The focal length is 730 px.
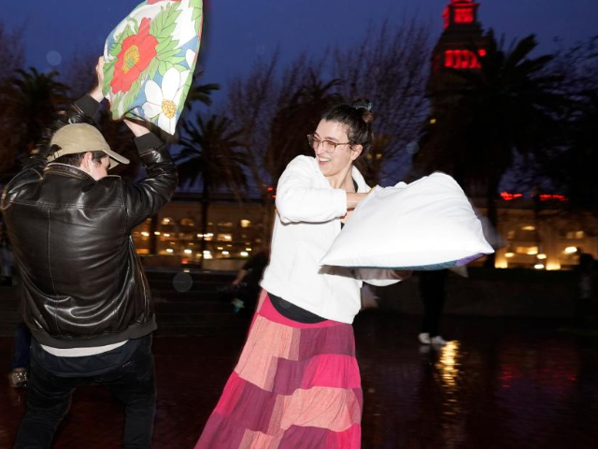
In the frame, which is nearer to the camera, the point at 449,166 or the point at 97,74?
the point at 97,74

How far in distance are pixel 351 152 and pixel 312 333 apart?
2.70 ft

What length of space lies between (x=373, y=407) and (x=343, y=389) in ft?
13.5

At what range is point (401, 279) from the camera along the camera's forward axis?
3.13 metres

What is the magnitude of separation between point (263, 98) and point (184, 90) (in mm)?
24497

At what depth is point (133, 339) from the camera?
124 inches

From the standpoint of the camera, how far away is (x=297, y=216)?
2840 millimetres

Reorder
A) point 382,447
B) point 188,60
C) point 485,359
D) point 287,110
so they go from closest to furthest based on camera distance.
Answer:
point 188,60
point 382,447
point 485,359
point 287,110

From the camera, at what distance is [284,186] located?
2954mm

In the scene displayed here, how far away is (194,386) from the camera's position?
7.68m

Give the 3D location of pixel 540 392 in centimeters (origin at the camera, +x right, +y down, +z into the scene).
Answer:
(267, 185, 812)

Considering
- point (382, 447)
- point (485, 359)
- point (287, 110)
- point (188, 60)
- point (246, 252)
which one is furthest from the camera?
point (246, 252)

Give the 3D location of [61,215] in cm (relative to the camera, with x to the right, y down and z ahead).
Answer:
(-96, -4, 294)

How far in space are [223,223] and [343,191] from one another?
77.2 m

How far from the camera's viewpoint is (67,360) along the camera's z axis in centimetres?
306

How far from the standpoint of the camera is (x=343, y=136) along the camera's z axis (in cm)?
321

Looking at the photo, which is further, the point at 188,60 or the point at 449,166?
the point at 449,166

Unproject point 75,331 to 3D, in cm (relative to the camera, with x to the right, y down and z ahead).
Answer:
(-92, 44, 299)

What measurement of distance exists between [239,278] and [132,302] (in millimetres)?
8389

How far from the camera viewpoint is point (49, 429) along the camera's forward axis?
3159 millimetres

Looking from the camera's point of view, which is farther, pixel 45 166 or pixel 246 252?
pixel 246 252

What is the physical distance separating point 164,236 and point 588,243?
4284cm

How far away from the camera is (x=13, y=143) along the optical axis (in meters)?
27.4
